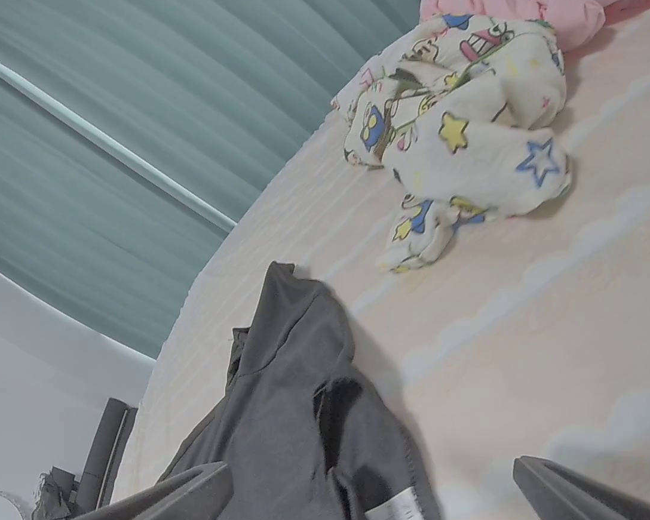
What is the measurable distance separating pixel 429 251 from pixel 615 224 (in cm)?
10.8

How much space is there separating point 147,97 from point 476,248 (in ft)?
5.557

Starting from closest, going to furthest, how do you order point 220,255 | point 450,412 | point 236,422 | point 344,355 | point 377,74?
point 450,412, point 344,355, point 236,422, point 377,74, point 220,255

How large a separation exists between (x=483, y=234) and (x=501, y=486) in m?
0.142

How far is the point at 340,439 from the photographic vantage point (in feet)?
0.540

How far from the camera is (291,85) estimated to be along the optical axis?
134.5 cm

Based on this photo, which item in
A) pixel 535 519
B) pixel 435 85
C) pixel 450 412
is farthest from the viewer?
pixel 435 85

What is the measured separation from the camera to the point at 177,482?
0.212ft

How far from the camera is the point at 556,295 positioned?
11.8 cm

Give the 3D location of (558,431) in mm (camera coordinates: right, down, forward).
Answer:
(87, 62, 84)

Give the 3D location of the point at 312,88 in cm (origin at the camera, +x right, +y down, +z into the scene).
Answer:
(-7.1, -78.2, 135.2)

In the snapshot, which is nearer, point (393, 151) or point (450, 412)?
point (450, 412)

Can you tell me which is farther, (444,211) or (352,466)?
(444,211)

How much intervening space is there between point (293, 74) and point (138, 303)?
182.4 centimetres

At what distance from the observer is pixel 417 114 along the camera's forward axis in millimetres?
274

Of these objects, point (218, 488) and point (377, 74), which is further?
point (377, 74)

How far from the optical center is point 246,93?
1362 millimetres

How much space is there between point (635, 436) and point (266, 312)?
0.315 m

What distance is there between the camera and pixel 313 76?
1.322m

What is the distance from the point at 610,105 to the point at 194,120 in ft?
5.303

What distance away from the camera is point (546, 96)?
6.02 inches

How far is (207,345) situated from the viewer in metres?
0.594

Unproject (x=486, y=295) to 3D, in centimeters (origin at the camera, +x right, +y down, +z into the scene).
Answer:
(8.6, 1.7, 15.1)
